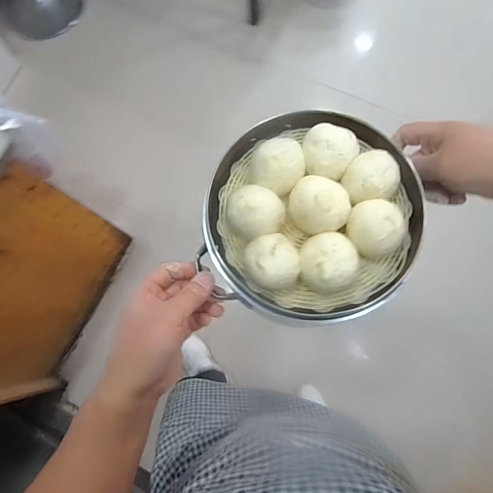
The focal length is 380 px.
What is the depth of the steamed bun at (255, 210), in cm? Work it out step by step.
Opposite edges: (224, 214), (285, 214)
True size ≈ 5.3 cm
Apparent size = 285 - 224 = 61 px
Depth = focal length · true size / apparent size = 380 · 5.3 / 61 = 33.0 cm
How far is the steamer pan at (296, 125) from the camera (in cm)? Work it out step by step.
Opposite edges: (201, 217), (424, 217)
True size ≈ 19.6 cm
Apparent size = 424 - 201 = 223 px
Depth = focal length · true size / apparent size = 380 · 19.6 / 223 = 33.4 cm
